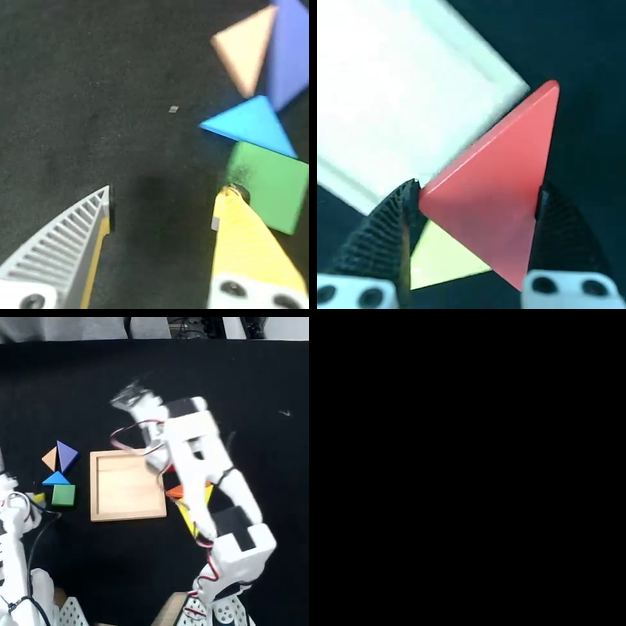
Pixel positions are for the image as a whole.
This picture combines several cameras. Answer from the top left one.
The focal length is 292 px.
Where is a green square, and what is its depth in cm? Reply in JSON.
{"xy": [272, 184], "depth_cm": 13.6}
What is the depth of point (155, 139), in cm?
14.7
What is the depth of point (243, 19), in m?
0.150
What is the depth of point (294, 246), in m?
0.143
